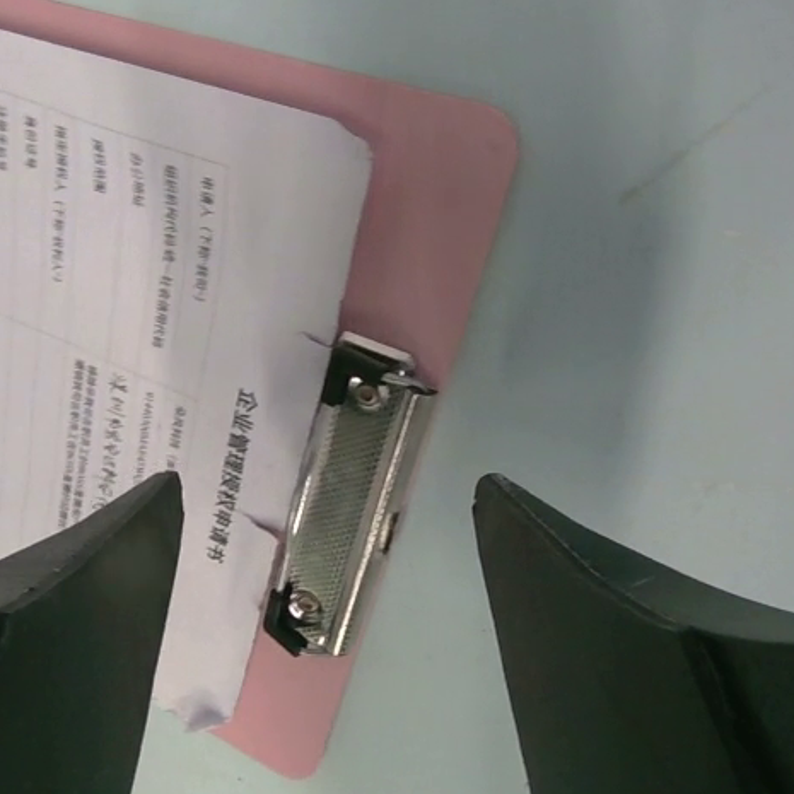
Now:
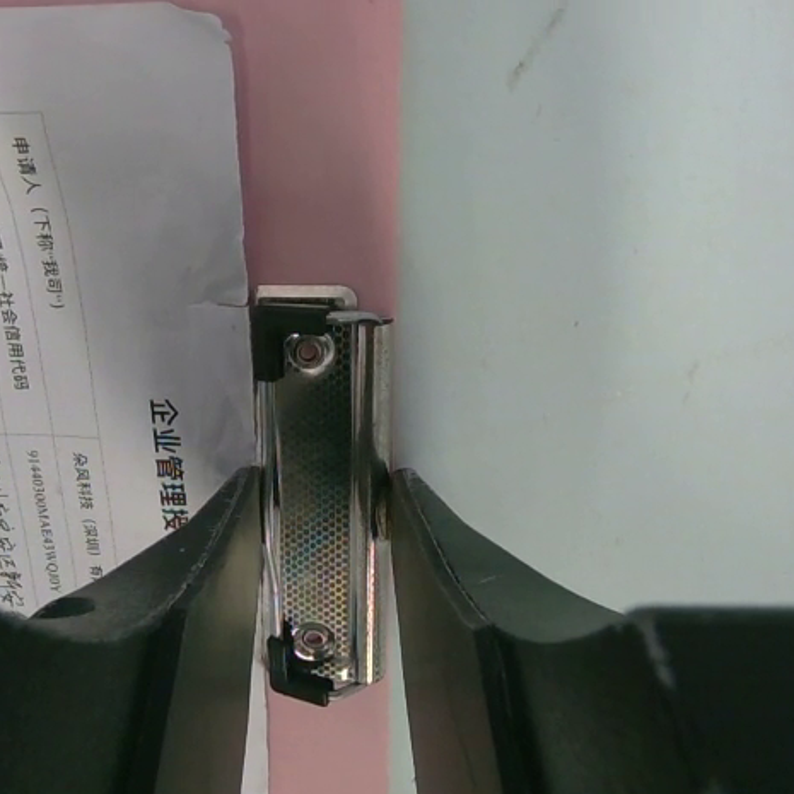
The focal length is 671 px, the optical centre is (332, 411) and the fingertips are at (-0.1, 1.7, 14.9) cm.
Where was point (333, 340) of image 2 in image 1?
[387, 391]
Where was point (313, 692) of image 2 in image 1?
[291, 643]
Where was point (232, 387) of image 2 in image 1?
[301, 400]
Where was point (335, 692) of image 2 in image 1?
[307, 650]
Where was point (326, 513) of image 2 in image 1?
[344, 516]
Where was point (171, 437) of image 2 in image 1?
[246, 421]
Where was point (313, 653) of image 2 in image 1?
[302, 614]
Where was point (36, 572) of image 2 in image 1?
[126, 478]
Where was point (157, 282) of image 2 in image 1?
[272, 307]
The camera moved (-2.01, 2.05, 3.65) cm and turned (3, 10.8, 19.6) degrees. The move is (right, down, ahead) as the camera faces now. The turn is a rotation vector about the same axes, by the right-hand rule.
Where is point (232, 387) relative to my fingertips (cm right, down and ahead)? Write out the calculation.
Match in image 1: (301, 400)
Lens distortion: small
Corrected for the turn = (301, 400) rotated by (-3, -10.8, -19.6) degrees = (178, 468)
Parallax in y = 468 - 387 = 81 px
Pixels from centre = 468 - 411 = 57 px
Depth = (focal length * move down - pixels from centre * move ahead) / parallax = (671 * 2.05 - 57 * 3.65) / 81 = (1375.55 - 208.05) / 81 = 1167.5 / 81 = 14.4 cm
Right of the camera = (x - centre x) * depth / focal length = (232 - 332) * 14.4 / 671 = -2.1 cm
Down from the camera = (y - centre y) * depth / focal length = (387 - 411) * 14.4 / 671 = -0.5 cm
Offset = (right, down, depth) - fingertips = (-2.1, -0.5, 14.4) - (-0.1, 1.7, 14.9) = (-2.0, -2.2, -0.5) cm
If I closed now, would that point be between the fingertips? no
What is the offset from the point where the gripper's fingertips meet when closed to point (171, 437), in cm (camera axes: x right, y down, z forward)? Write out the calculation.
Match in image 1: (246, 421)
Lens distortion: small
Corrected for the turn = (246, 421) rotated by (-3, -10.8, -19.6) degrees = (130, 509)
Parallax in y = 509 - 437 = 72 px
Pixels from centre = 509 - 411 = 98 px
Depth = (focal length * move down - pixels from centre * move ahead) / parallax = (671 * 2.05 - 98 * 3.65) / 72 = (1375.55 - 357.7) / 72 = 1017.85 / 72 = 14.1 cm
Right of the camera = (x - centre x) * depth / focal length = (171 - 332) * 14.1 / 671 = -3.4 cm
Down from the camera = (y - centre y) * depth / focal length = (437 - 411) * 14.1 / 671 = 0.5 cm
Offset = (right, down, depth) - fingertips = (-3.4, 0.5, 14.1) - (-0.1, 1.7, 14.9) = (-3.3, -1.2, -0.8) cm
If I closed now, would that point be between the fingertips? maybe
